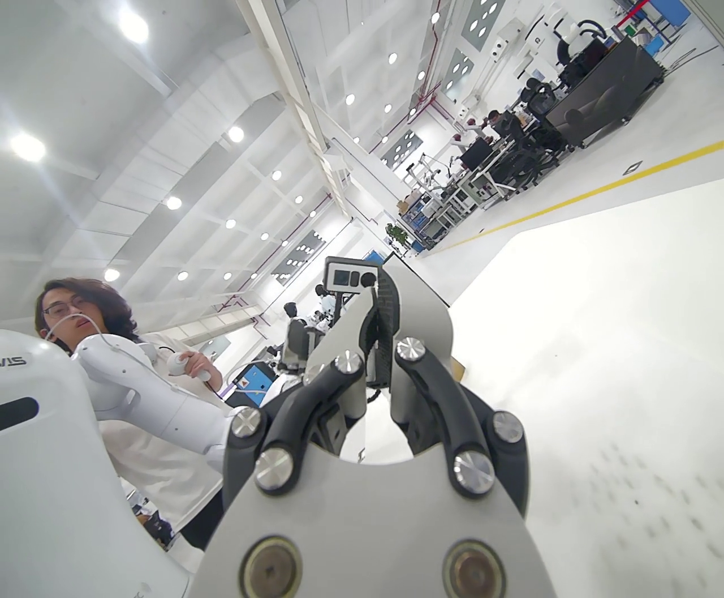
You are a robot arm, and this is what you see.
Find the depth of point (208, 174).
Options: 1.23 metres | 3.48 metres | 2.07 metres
3.48 metres
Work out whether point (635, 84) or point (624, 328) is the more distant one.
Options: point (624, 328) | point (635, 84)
point (635, 84)
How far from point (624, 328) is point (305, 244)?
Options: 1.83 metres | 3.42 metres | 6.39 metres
6.39 metres
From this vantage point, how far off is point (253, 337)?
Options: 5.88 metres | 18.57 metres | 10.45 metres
5.88 metres
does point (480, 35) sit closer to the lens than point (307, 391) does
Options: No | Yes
No
